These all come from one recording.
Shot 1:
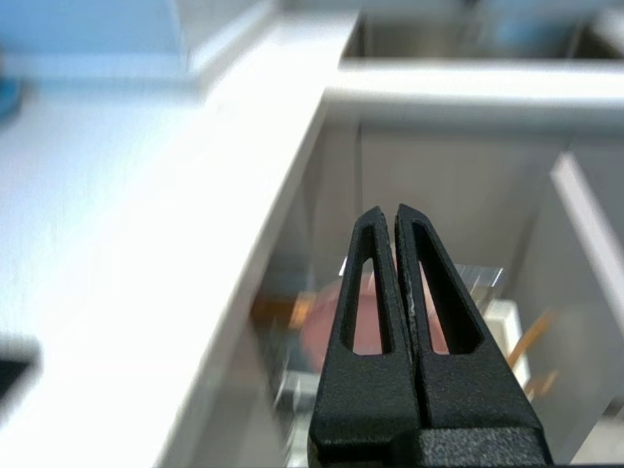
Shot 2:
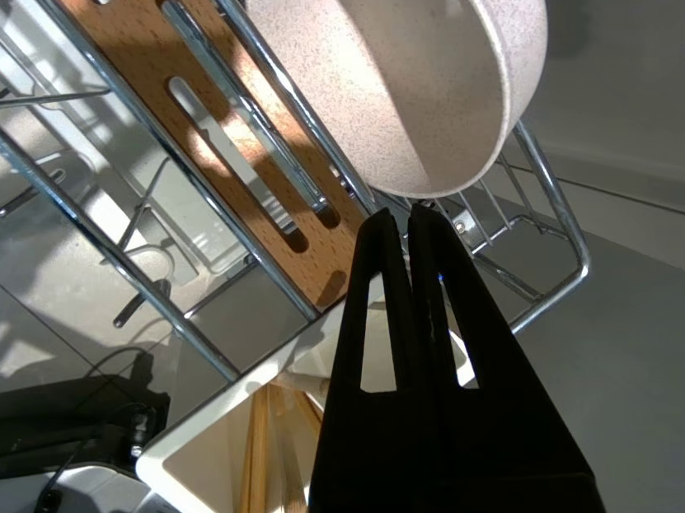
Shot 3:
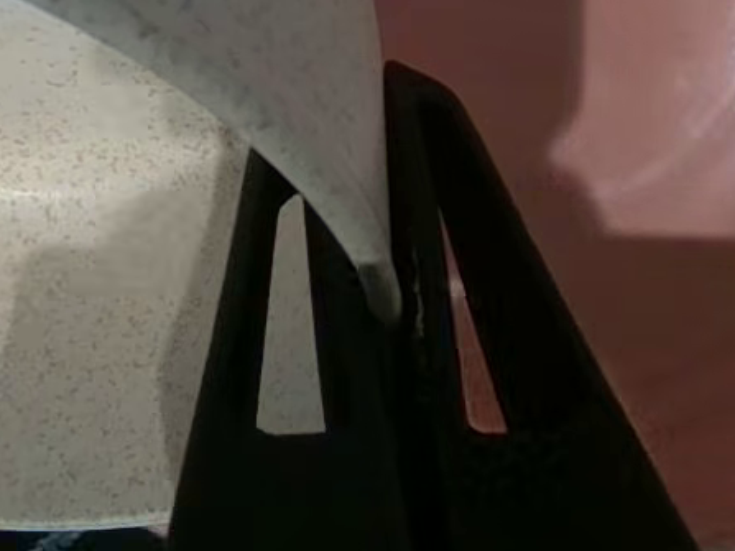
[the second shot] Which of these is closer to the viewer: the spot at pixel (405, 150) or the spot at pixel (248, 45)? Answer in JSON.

{"result": "spot at pixel (248, 45)"}

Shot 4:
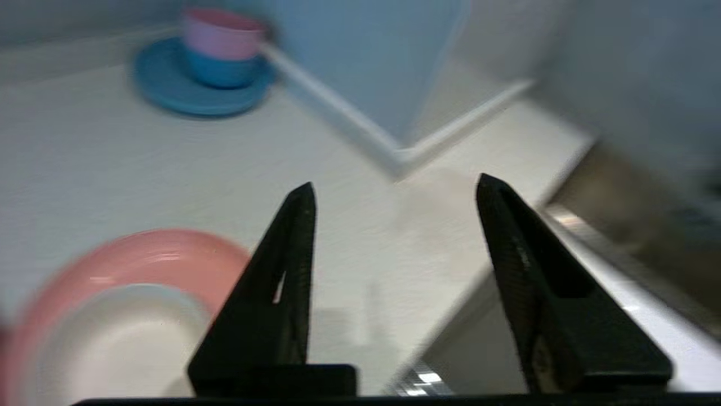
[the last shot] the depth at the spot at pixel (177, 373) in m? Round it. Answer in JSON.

{"result_m": 0.30}

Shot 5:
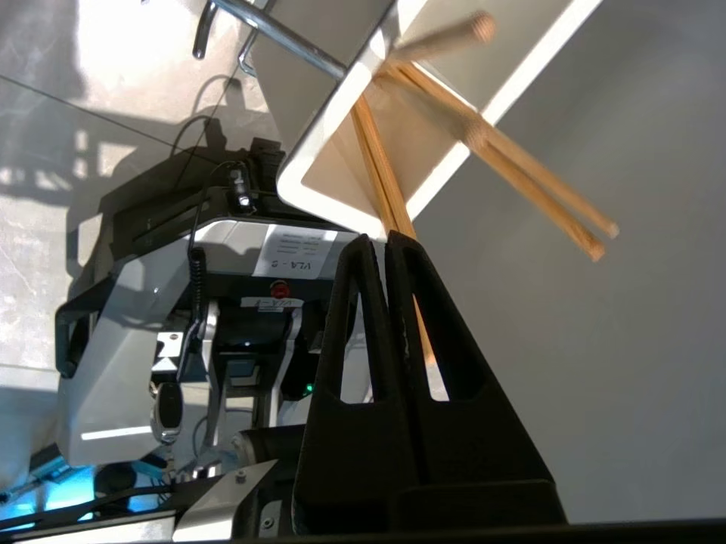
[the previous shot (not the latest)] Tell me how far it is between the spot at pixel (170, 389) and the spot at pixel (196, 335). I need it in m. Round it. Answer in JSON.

{"result_m": 0.04}

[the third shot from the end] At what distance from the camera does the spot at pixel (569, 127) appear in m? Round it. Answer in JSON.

{"result_m": 0.18}

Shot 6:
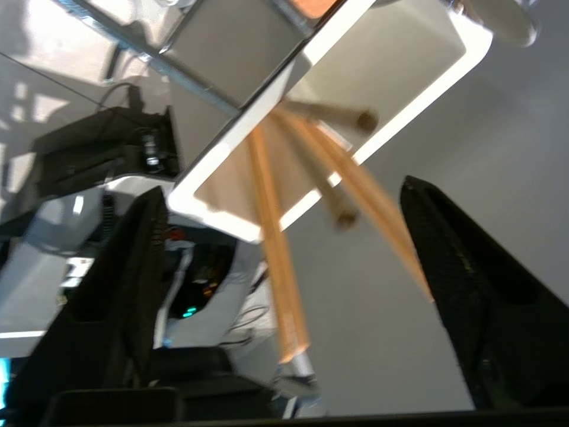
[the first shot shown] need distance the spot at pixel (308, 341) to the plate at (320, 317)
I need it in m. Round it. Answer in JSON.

{"result_m": 0.04}

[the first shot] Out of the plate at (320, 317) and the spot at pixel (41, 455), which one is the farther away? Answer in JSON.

{"result": "plate at (320, 317)"}

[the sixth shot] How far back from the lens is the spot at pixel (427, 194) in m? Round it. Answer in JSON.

{"result_m": 0.12}

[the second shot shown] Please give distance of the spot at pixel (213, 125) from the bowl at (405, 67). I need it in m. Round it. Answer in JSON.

{"result_m": 0.09}

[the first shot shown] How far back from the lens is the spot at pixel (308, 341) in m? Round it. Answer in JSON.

{"result_m": 0.63}

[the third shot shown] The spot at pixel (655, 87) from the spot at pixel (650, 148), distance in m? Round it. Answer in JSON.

{"result_m": 0.01}

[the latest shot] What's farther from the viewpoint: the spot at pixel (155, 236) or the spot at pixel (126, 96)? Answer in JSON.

{"result": "spot at pixel (126, 96)"}

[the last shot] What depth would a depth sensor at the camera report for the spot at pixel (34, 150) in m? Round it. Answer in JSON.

{"result_m": 0.78}

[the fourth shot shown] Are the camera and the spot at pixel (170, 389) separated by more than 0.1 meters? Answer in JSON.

{"result": true}

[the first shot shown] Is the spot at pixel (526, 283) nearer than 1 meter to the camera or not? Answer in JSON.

{"result": true}

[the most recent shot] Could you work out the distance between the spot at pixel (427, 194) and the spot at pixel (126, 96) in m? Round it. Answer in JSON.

{"result_m": 0.77}

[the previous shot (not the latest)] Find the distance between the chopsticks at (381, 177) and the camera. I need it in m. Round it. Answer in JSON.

{"result_m": 0.25}

